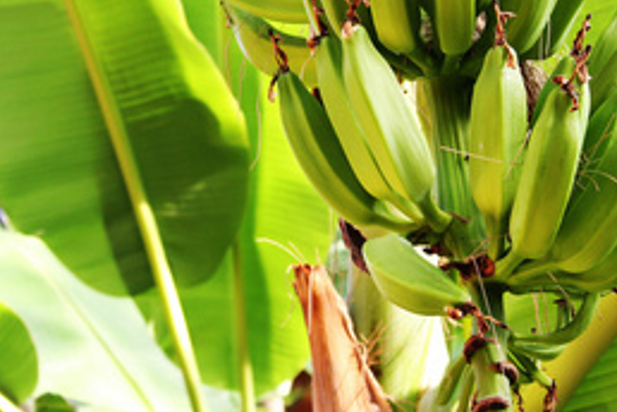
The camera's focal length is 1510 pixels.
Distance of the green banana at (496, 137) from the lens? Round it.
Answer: Approx. 93 cm.
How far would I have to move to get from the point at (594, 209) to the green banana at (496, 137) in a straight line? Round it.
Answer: Approx. 8 cm.
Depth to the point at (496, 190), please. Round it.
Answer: Approx. 94 cm.
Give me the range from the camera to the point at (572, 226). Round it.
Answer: Approx. 95 cm.
